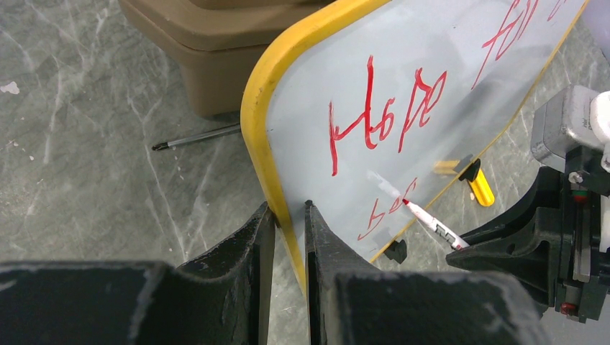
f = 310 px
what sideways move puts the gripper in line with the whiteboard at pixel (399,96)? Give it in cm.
Right 4.8 cm
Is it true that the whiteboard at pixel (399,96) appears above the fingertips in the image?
Yes
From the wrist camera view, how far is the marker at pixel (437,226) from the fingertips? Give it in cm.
16.9 cm
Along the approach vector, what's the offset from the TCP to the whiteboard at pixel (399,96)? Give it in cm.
3.2 cm
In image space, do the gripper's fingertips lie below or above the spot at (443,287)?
Above
